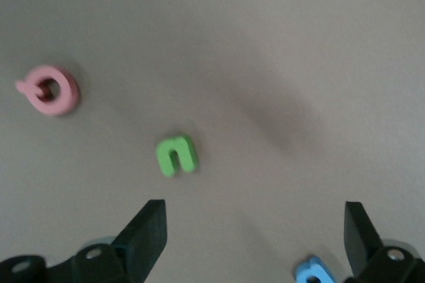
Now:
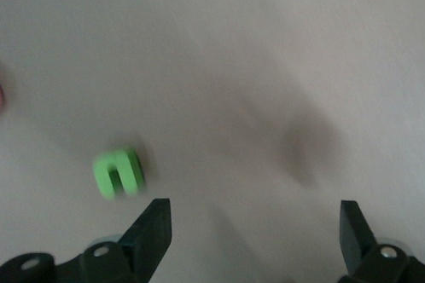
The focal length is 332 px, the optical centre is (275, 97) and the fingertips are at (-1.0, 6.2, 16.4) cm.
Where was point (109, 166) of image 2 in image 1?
[170, 150]
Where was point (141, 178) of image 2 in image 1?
[196, 160]
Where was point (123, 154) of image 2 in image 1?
[182, 140]
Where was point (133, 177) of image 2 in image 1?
[190, 158]
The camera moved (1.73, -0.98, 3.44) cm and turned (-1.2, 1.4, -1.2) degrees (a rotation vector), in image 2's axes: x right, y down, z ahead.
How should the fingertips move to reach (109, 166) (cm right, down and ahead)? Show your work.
In image 1: (170, 150)
Lens distortion: small
Corrected for the turn = (170, 150) rotated by (1.2, -1.4, 1.2) degrees = (160, 141)
Shift in x = 160 - 109 = 51 px
Pixels from centre = 160 - 275 = -115 px
Depth = (focal length × move right - pixels from centre × move ahead) / shift = (332 × 1.73 - (-115) × 3.44) / 51 = (574.36 - (-395.6)) / 51 = 969.96 / 51 = 19.0 cm
Right of the camera = (x - centre x) × depth / focal length = (109 - 275) × 19.0 / 332 = -9.5 cm
Down from the camera = (y - centre y) × depth / focal length = (166 - 97) × 19.0 / 332 = 3.9 cm
Offset = (right, down, depth) - fingertips = (-9.5, 3.9, 19.0) - (-1.0, 6.2, 16.4) = (-8.5, -2.3, 2.6) cm
Between the fingers? no
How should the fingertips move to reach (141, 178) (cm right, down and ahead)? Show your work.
In image 1: (196, 160)
Lens distortion: small
Corrected for the turn = (196, 160) rotated by (1.2, -1.4, 1.2) degrees = (186, 151)
Shift in x = 186 - 141 = 45 px
Pixels from centre = 186 - 275 = -89 px
Depth = (focal length × move right - pixels from centre × move ahead) / shift = (332 × 1.73 - (-89) × 3.44) / 45 = (574.36 - (-306.16)) / 45 = 880.52 / 45 = 19.6 cm
Right of the camera = (x - centre x) × depth / focal length = (141 - 275) × 19.6 / 332 = -7.9 cm
Down from the camera = (y - centre y) × depth / focal length = (178 - 97) × 19.6 / 332 = 4.8 cm
Offset = (right, down, depth) - fingertips = (-7.9, 4.8, 19.6) - (-1.0, 6.2, 16.4) = (-6.9, -1.4, 3.2) cm
Between the fingers? no
